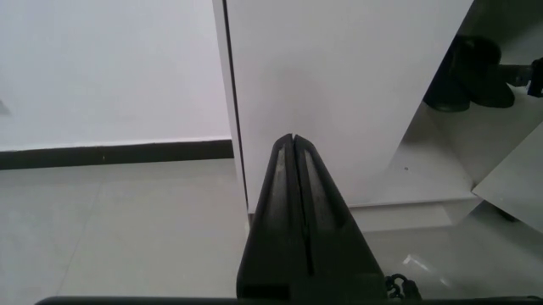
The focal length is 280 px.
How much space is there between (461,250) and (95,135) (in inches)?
32.35

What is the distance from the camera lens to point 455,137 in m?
0.550

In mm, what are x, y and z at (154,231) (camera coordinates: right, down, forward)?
(-234, 157, 570)

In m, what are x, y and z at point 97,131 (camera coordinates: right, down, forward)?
(-0.371, -0.053, 0.597)

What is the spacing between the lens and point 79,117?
0.569m

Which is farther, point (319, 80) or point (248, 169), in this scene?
point (248, 169)

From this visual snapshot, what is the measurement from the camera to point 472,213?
618 millimetres

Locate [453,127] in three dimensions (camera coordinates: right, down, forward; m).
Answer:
(0.378, -0.058, 0.553)

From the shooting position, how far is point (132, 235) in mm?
567

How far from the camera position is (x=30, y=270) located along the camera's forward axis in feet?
1.726

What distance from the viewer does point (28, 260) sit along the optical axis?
53.7cm

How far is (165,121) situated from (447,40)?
513 mm

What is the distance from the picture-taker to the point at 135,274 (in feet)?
1.711

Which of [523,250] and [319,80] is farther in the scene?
[523,250]

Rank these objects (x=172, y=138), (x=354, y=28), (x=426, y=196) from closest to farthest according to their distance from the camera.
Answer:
(x=354, y=28), (x=426, y=196), (x=172, y=138)

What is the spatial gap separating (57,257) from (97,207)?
0.371 feet

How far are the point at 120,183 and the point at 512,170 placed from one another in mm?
759

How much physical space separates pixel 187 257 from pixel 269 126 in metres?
0.358

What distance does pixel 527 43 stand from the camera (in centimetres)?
39.8

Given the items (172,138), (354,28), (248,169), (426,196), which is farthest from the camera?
(172,138)

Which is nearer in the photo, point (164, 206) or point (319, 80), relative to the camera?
point (319, 80)

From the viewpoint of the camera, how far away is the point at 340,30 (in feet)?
0.800

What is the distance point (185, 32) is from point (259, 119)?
25.9cm
